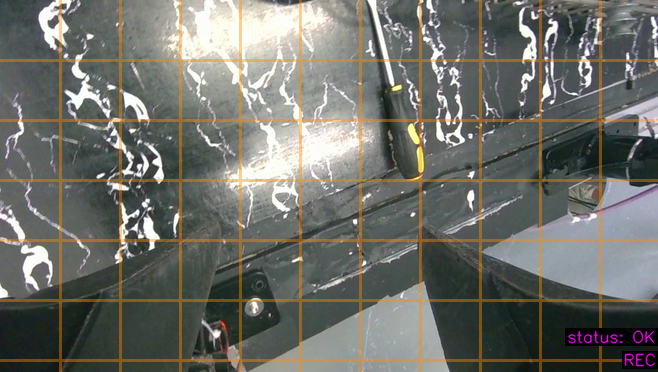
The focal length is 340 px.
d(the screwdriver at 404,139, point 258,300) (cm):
22.9
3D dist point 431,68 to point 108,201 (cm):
34.6
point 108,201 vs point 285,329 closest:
point 108,201
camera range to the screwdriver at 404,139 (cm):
34.9
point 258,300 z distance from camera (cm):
35.8
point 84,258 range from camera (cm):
28.7
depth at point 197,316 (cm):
12.3
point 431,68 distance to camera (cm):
36.8
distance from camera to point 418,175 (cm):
36.0
